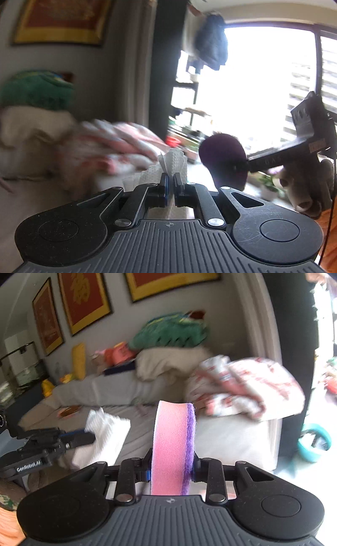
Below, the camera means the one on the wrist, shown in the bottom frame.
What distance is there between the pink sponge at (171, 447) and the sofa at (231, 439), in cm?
roughly 36.2 centimeters
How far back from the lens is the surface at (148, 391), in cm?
That's 110.6 centimeters.
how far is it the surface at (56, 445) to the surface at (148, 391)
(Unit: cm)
Straight line: 98.8 centimeters.
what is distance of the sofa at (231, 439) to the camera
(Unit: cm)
The sofa at (231, 439) sits about 41.2 centimeters away.
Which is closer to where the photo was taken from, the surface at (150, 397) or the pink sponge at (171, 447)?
The pink sponge at (171, 447) is the nearer one.
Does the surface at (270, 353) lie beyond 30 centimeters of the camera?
yes
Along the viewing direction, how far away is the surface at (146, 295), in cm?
It's 94.1 centimeters away.
